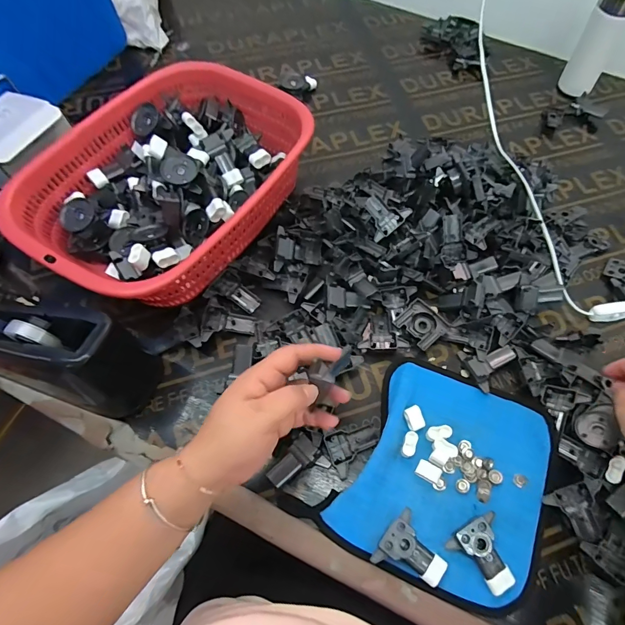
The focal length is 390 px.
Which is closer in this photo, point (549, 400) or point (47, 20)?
point (549, 400)

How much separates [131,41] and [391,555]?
89.2 cm

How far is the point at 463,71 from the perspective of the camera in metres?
0.702

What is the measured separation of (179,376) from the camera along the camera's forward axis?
0.469 m

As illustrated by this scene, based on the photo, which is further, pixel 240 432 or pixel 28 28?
pixel 28 28

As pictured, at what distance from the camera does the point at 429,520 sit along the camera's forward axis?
35.1cm

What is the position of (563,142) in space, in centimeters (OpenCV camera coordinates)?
(41.5, -27.5, 62.1)

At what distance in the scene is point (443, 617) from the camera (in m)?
0.308

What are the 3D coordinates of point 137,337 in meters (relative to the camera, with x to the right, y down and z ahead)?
(-0.203, 0.035, 0.485)

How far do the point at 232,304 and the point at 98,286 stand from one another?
0.139 metres

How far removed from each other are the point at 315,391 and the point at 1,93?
64.9 cm

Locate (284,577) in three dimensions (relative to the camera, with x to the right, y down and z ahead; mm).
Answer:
(-40, 390, 531)

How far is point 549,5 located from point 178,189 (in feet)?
2.310

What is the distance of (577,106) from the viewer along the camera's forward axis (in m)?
0.633

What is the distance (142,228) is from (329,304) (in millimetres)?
235

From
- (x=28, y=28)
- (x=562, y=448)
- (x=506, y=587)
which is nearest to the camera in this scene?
(x=506, y=587)

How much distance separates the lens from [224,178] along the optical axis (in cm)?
53.7

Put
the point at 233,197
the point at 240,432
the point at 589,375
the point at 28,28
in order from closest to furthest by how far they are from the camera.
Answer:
the point at 240,432 < the point at 589,375 < the point at 233,197 < the point at 28,28

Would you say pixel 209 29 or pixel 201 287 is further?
pixel 209 29

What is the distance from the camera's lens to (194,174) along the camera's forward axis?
20.29 inches

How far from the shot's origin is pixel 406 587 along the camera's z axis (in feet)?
1.055

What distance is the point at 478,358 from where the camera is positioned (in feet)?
1.386

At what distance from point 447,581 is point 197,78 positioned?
0.662 meters
